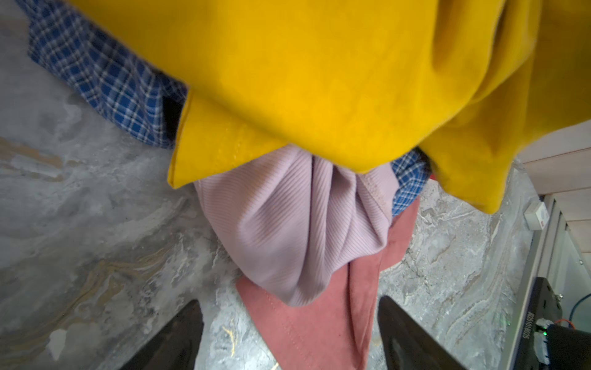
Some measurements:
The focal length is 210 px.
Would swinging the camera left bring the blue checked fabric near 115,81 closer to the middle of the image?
yes

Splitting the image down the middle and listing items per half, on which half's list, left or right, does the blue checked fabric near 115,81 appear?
left

